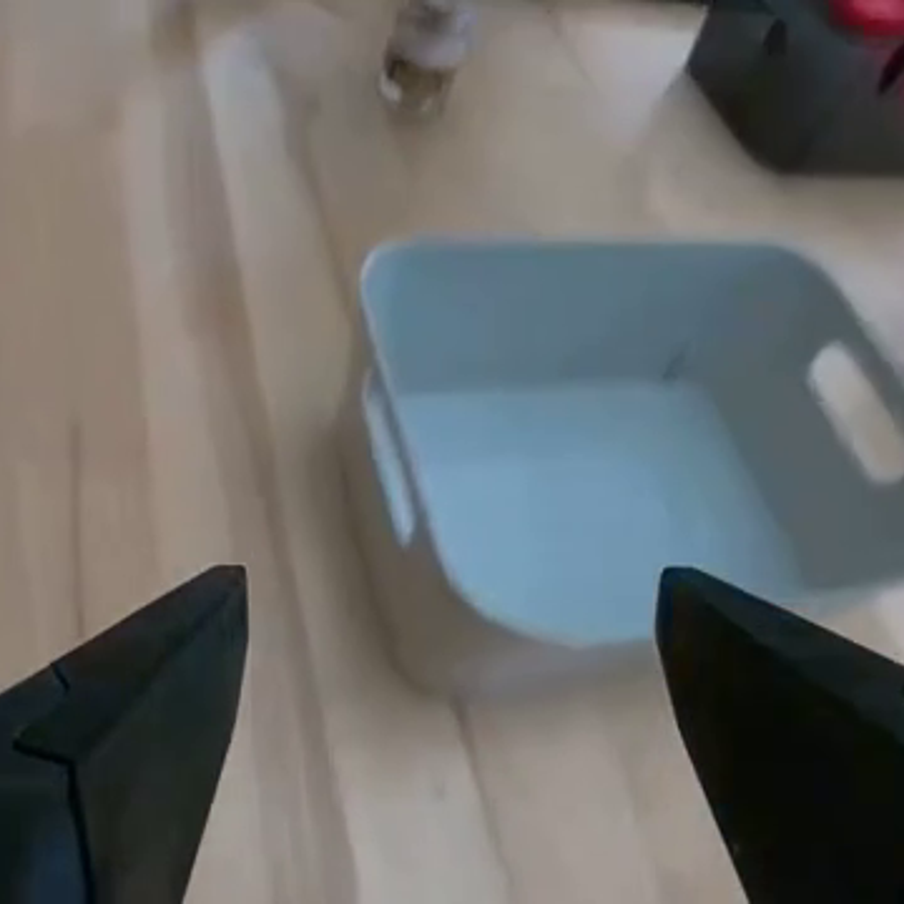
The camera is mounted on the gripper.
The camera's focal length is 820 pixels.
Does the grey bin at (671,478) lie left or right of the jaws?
right
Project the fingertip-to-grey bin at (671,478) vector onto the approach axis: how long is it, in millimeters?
224 mm
